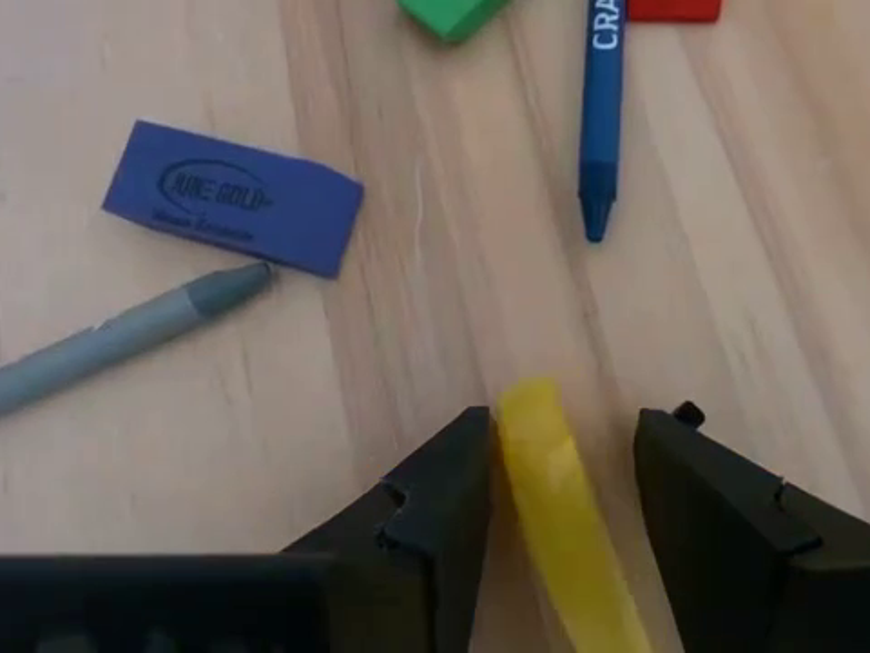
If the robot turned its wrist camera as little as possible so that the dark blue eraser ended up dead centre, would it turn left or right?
Left.
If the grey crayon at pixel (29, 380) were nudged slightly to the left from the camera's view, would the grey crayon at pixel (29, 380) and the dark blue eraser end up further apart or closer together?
Further apart.
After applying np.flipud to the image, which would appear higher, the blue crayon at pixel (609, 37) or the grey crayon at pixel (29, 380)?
The grey crayon.
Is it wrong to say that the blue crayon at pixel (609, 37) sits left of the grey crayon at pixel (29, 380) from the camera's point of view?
Yes.
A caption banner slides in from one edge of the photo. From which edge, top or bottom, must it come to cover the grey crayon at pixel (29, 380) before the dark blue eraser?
Bottom.
